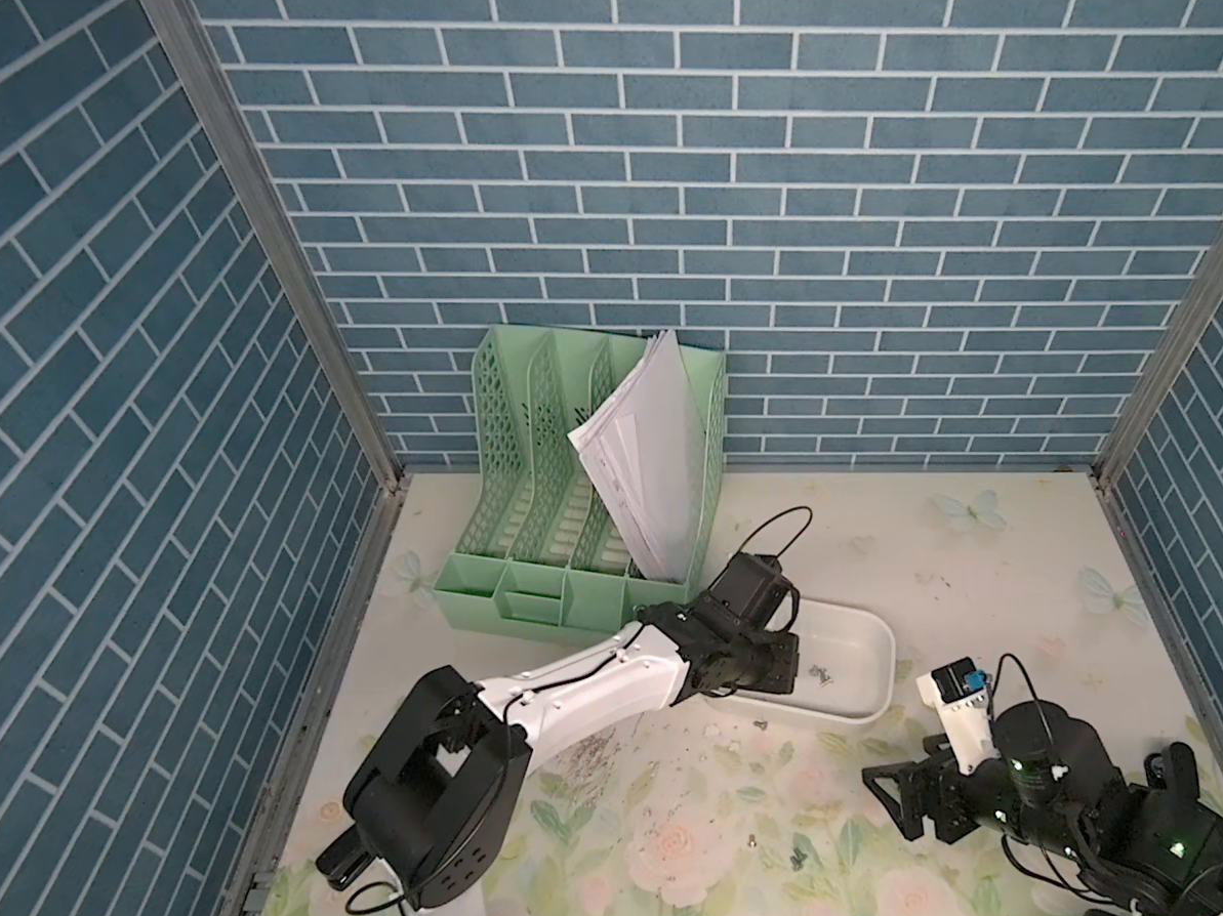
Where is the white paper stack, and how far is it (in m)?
(647, 449), 0.931 m
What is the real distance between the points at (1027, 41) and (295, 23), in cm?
76.1
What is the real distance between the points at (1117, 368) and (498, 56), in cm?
92.6
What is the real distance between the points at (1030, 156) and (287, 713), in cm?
116.2
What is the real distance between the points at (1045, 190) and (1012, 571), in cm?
51.3
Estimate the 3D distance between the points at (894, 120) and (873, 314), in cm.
25.5
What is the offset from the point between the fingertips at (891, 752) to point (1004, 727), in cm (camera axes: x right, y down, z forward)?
4.8, -6.7, -16.9
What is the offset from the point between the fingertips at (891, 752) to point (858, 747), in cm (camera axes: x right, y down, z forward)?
0.3, 4.9, 19.2
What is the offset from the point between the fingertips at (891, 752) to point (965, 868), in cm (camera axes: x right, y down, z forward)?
10.5, 15.8, 9.9
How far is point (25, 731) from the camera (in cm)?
60.6
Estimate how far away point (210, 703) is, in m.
0.827
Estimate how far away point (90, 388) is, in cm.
66.9
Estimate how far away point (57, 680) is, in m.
0.633
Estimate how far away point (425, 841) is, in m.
0.465
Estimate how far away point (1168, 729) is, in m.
0.955
